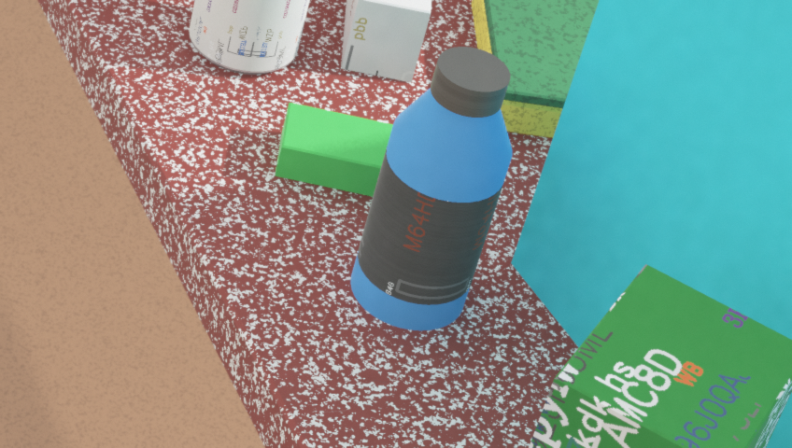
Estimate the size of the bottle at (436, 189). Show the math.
Actual size ≈ 12.7 cm
Endpoints: (395, 326), (480, 49)
Apparent size = √((480 − 395)² + (326 − 49)²) = 290 px
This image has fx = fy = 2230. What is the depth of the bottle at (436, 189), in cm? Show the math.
Depth = focal length × actual size ÷ apparent size = 2230 × 12.7 ÷ 290 = 97.7 cm
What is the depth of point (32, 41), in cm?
243.9
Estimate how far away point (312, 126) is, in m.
1.010
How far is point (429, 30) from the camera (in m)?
1.125
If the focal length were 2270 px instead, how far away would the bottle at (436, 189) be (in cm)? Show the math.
Depth = focal length × actual size ÷ apparent size = 2270 × 12.7 ÷ 290 = 99.4 cm
